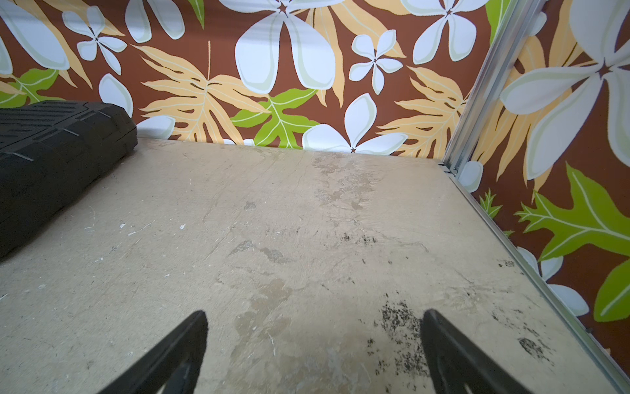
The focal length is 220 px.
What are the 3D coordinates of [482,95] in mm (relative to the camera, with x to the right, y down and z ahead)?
(322, -179, 420)

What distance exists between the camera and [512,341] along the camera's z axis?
7.72 inches

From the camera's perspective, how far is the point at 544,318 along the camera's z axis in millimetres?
213

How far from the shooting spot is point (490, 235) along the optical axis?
11.73 inches

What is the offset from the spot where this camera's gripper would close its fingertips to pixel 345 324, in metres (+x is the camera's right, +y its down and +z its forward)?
(0.028, 0.057, 0.104)

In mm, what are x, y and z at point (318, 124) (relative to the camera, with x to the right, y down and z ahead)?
(12, -146, 478)

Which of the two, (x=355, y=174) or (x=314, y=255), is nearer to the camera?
(x=314, y=255)

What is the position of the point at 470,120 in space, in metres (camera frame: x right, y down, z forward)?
(0.319, -0.145, 0.447)

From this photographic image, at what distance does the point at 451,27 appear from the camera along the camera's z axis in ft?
1.248

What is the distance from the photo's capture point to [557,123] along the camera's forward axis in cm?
30.6

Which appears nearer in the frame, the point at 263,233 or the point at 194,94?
the point at 263,233

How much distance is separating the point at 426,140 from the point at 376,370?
0.448 m

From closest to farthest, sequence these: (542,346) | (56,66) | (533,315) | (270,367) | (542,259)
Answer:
(270,367)
(542,346)
(533,315)
(542,259)
(56,66)

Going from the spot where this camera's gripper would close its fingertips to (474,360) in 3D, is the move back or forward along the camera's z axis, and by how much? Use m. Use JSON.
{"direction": "back", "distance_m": 0.028}

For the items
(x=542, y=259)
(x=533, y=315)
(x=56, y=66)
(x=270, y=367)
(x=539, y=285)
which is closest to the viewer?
(x=270, y=367)

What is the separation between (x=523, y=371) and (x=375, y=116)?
41.0 centimetres

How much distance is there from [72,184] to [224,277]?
0.251 metres

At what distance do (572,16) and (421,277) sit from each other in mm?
385

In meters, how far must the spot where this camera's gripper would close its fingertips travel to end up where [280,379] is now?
0.108

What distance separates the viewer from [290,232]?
0.281 metres

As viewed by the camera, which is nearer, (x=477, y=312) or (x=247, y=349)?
(x=247, y=349)

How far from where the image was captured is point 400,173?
412 millimetres

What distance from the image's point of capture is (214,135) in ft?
1.625

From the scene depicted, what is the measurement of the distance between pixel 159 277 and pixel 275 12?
0.407 meters

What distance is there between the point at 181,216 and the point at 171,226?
18 millimetres

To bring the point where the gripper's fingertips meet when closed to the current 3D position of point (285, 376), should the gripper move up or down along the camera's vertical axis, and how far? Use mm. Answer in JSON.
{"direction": "down", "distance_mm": 76}

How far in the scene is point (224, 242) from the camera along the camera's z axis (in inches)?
10.36
